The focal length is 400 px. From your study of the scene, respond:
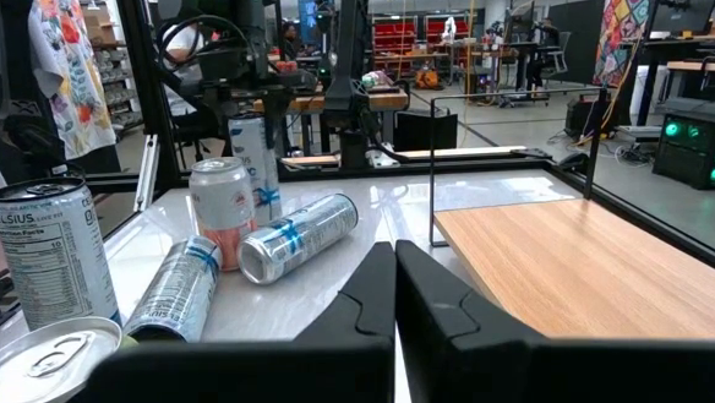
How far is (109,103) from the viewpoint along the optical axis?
3.678 metres

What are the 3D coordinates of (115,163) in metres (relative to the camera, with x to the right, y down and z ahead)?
(-2.169, -0.340, 3.559)

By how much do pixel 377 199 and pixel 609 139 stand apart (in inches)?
142.23

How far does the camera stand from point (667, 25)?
2962mm

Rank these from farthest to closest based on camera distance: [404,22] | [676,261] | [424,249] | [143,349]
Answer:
[404,22]
[424,249]
[676,261]
[143,349]

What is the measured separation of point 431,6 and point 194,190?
4162 mm

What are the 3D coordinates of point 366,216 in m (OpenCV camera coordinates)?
(0.014, 0.022, 0.599)

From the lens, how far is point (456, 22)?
3.975 meters

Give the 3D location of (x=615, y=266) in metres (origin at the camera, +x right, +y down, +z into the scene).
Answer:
(0.229, 0.058, 0.355)

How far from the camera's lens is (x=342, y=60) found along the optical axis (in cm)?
69.6

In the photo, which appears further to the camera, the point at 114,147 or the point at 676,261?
the point at 114,147

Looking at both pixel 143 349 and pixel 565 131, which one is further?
pixel 565 131

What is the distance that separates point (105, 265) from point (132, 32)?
534 mm

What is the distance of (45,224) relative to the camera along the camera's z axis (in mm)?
272

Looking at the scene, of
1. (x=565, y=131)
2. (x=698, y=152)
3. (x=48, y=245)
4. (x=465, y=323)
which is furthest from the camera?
(x=565, y=131)

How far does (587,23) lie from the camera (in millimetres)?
3570

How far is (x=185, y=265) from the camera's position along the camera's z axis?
0.375 m

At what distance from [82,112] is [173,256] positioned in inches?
137.77

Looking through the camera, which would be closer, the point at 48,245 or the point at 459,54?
the point at 48,245

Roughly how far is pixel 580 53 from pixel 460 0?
1.233 metres

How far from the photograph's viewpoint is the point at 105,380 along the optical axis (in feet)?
0.118

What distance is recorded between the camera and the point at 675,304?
0.300 m

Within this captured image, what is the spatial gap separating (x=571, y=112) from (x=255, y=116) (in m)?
3.360
